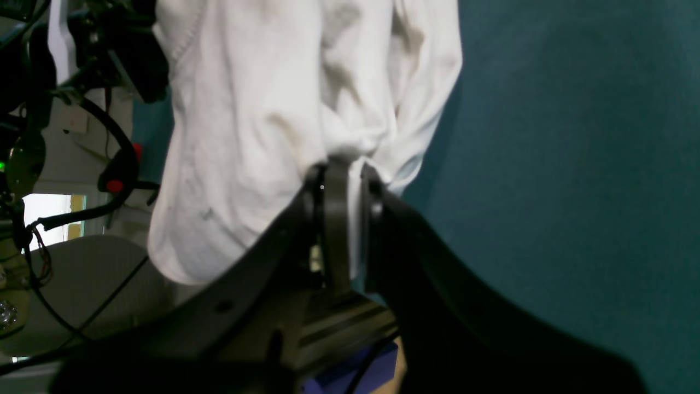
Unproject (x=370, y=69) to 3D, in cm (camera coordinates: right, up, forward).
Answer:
(0.8, 4.9, 11.4)

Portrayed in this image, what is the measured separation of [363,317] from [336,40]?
10.60 inches

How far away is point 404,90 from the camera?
121 mm

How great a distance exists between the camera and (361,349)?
0.308m

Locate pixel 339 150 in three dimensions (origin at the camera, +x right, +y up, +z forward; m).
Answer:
(-0.004, 0.018, 0.114)

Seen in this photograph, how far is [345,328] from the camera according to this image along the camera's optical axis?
292mm

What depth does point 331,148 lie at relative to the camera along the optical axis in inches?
4.48

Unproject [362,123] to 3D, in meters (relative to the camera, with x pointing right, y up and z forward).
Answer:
(0.005, 0.028, 0.115)

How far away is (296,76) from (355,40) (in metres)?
0.026

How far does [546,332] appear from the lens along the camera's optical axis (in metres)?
0.051

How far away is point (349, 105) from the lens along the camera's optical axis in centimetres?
11.6

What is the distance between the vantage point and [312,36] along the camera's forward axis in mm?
114

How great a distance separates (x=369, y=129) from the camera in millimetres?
115

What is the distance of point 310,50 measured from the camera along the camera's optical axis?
0.114m
